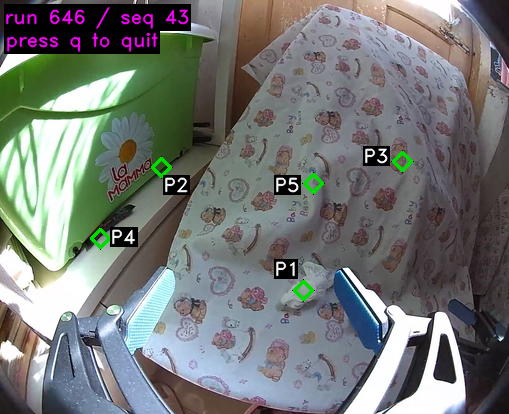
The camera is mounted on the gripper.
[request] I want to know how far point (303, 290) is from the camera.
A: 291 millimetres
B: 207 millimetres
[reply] B
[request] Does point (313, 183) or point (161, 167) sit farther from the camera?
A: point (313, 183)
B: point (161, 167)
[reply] B
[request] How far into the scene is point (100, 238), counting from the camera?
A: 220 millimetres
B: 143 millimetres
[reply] A
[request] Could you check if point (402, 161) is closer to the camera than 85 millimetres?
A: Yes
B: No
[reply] B
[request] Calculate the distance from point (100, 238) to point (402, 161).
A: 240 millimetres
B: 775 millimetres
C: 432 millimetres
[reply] C
